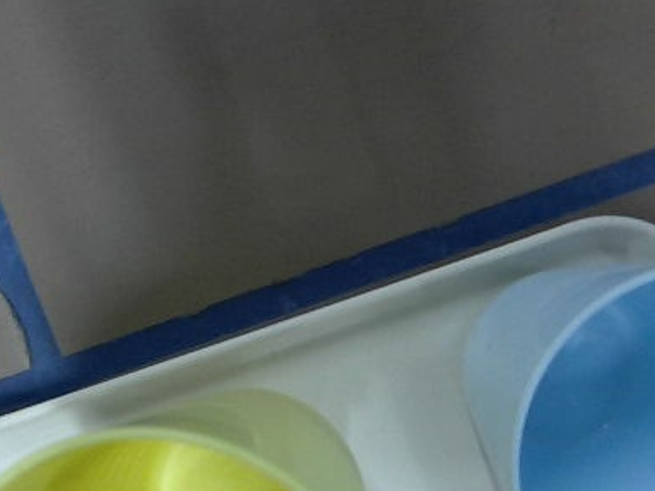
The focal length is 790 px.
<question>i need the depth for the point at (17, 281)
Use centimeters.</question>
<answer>22.6</answer>
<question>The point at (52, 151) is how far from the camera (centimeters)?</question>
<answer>22.4</answer>
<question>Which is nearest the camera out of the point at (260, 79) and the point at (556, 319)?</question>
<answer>point at (556, 319)</answer>
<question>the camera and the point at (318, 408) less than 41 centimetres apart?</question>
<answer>Yes.</answer>
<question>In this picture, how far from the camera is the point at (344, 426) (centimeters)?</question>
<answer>23.0</answer>
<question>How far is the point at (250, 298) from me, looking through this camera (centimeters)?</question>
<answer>23.1</answer>
